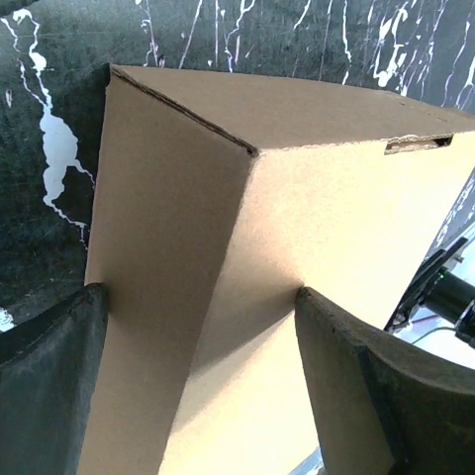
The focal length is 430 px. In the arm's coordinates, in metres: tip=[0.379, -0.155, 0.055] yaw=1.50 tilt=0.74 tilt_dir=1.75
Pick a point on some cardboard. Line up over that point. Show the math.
Cardboard: pixel (279, 182)
Where the gripper would land: (199, 292)
Gap right in the picture ≈ 0.003 m
Gap up in the picture ≈ 0.056 m
Picture right, in the arm's axes = (cos(yaw), sin(yaw)) = (cos(1.50), sin(1.50)) = (0.071, 0.997)
Picture up, in the arm's axes = (-sin(yaw), cos(yaw)) = (-0.997, 0.071)
Move = gap right * picture right + gap up * picture up = 0.003 * (0.071, 0.997) + 0.056 * (-0.997, 0.071) = (-0.056, 0.007) m
Target = tip + move = (0.379, -0.155) + (-0.056, 0.007) = (0.323, -0.148) m
Length of the move = sqrt((-0.056)^2 + 0.007^2) = 0.056 m
Already lined up (within 0.02 m)? 0.056 >= 0.02, so no
